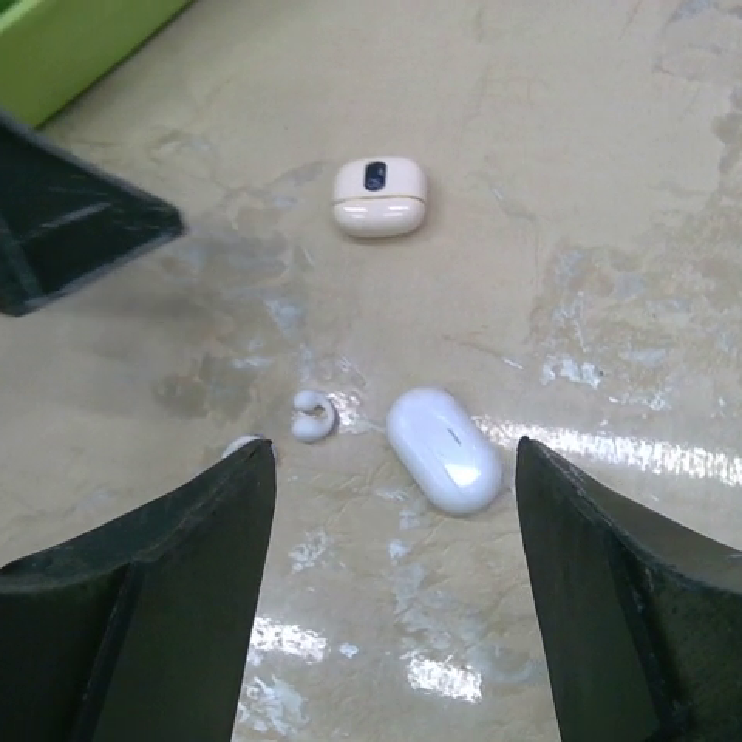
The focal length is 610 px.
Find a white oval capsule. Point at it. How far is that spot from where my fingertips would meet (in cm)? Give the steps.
Where the fingertips would meet: pixel (392, 453), depth ~ 14.9 cm
White oval capsule: pixel (436, 439), depth ~ 29.0 cm
Forward = object depth - fingertip depth = 29.0 - 14.9 = 14.1 cm
Right of the fingertips ~ 1.9 cm
Down from the fingertips ~ 1.0 cm
Total distance = sqrt(forward**2 + right**2 + down**2) = sqrt(14.1**2 + 1.9**2 + 1.0**2) = 14.3 cm
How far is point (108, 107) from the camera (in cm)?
40.7
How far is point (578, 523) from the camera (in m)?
0.096
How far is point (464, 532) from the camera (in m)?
0.301
